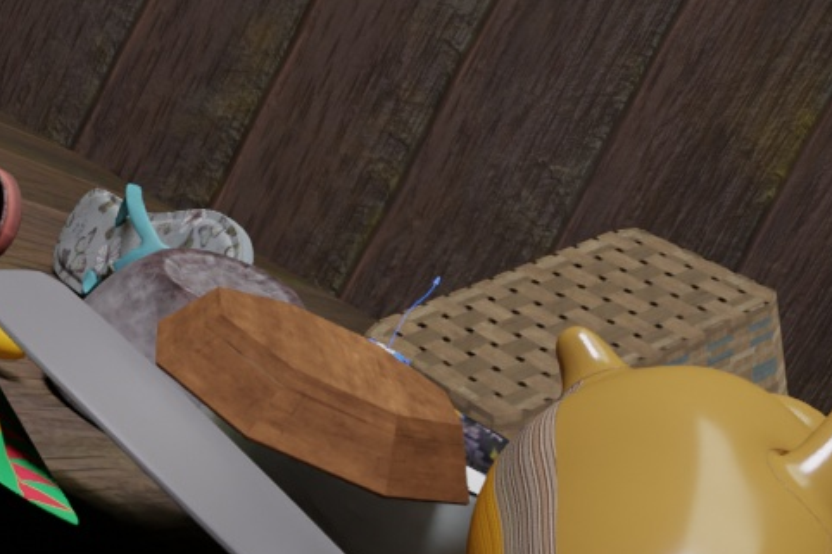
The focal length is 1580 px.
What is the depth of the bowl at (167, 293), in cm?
78.5
